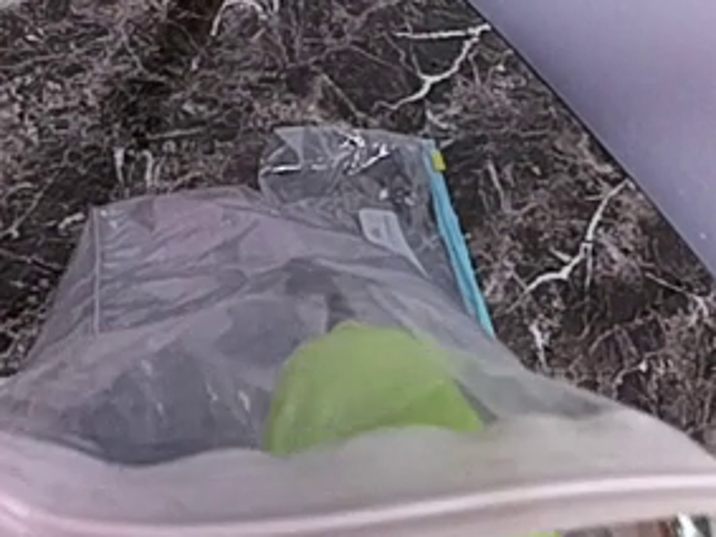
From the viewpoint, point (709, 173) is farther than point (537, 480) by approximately 0.657 m.
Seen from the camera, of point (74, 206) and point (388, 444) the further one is point (74, 206).
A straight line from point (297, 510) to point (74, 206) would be 0.387 m long.
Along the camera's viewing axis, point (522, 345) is 0.525 m out.
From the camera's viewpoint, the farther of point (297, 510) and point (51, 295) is point (51, 295).
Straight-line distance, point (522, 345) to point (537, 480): 0.463 m.
